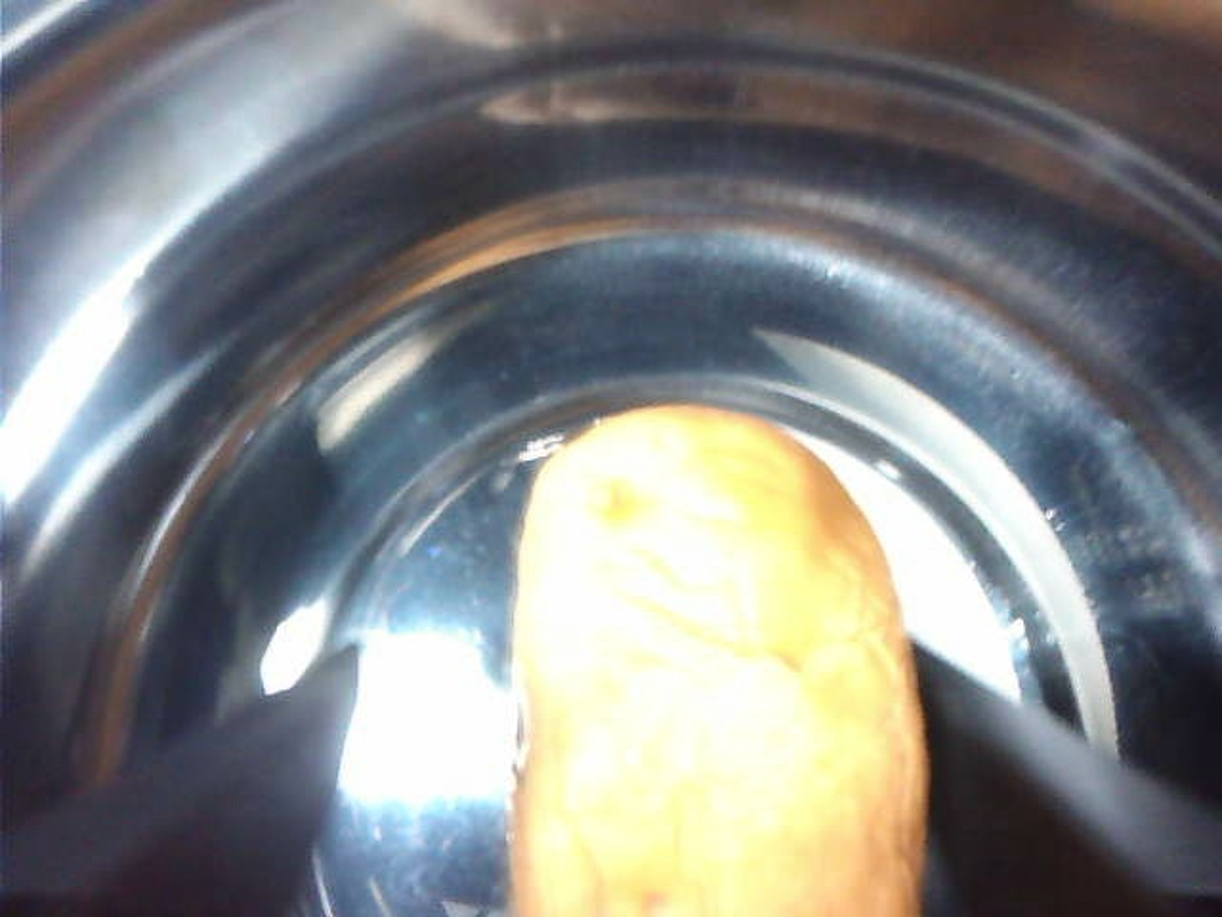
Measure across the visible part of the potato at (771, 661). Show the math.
Real size ≈ 4.7 cm
Endpoints: (512, 661), (911, 661)
Apparent size = 911 − 512 = 399 px
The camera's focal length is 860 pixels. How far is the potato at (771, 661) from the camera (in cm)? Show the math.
Distance = focal length × real size ÷ apparent size = 860 × 4.7 ÷ 399 = 10.1 cm
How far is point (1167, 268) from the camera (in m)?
0.11
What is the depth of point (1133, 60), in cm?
8.9
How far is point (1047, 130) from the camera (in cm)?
10.4
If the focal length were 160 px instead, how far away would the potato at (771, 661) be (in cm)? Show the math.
Distance = focal length × real size ÷ apparent size = 160 × 4.7 ÷ 399 = 1.9 cm
